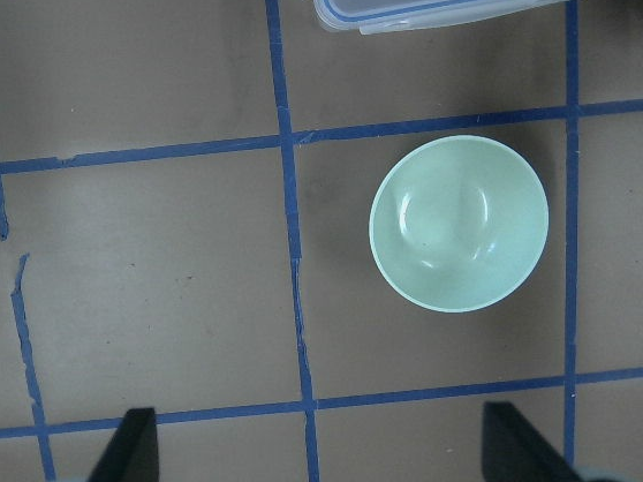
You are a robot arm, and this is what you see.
how far is the green bowl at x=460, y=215 in front of gripper along the direction its pointing
30.0 centimeters

How far above or below the gripper's pointing line does the green bowl sit in the in-hand camera?
up: 3.2 centimeters

Work out how far left or right the green bowl is from the claw.
right: 14.3 centimeters

